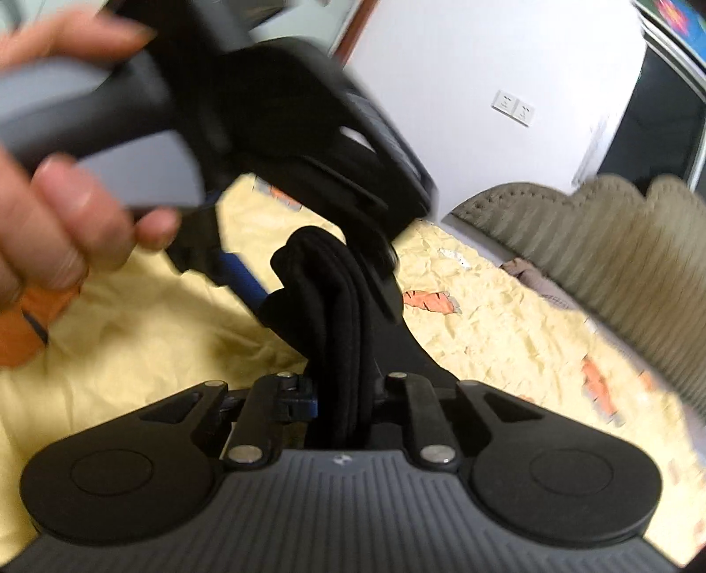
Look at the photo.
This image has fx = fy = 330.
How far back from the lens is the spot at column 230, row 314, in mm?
I'd say 242 millimeters.
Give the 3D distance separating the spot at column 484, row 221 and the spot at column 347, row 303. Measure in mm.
I'd say 1177 millimeters.
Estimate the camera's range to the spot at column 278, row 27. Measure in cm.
It's roughly 95 centimeters from the lens.
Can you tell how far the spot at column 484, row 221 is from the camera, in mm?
It's 1151 millimeters away.
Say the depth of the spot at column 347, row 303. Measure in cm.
12 centimeters from the camera.
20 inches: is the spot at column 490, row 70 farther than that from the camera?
Yes
